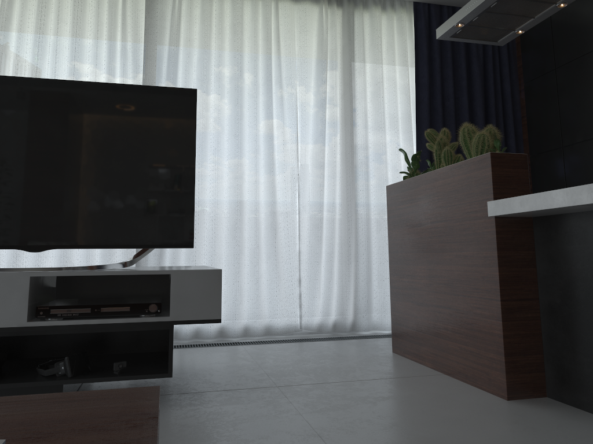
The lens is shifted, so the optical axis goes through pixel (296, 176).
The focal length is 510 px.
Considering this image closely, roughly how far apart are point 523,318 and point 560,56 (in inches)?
99.7

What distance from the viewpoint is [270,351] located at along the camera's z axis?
2.98 metres

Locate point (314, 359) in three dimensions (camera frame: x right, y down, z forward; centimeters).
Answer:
(10, 99, 276)

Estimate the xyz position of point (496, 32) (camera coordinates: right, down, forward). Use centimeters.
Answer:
(114, -82, 292)

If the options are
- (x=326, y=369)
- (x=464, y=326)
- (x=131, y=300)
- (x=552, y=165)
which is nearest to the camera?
(x=131, y=300)

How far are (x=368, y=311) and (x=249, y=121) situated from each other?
5.29 feet

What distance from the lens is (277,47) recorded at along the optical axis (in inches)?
149

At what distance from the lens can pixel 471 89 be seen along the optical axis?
4.16 metres

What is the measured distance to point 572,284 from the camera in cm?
188

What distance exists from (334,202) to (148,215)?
1.83 metres

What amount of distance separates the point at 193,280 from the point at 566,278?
140cm

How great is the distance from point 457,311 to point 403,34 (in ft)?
8.15

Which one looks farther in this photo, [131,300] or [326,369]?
[326,369]

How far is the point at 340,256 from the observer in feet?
12.2

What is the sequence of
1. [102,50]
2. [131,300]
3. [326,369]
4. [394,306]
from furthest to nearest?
1. [102,50]
2. [394,306]
3. [326,369]
4. [131,300]

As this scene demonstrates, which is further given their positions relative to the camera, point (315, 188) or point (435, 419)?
point (315, 188)

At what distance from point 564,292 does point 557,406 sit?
410 mm

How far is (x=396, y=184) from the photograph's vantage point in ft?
9.65

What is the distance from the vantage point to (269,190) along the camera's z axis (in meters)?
3.62

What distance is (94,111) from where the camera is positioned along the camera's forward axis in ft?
7.05

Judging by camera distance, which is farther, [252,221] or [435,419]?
[252,221]

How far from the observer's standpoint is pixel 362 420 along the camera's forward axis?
1726mm

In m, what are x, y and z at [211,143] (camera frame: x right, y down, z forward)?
(-0.60, -0.23, 3.62)
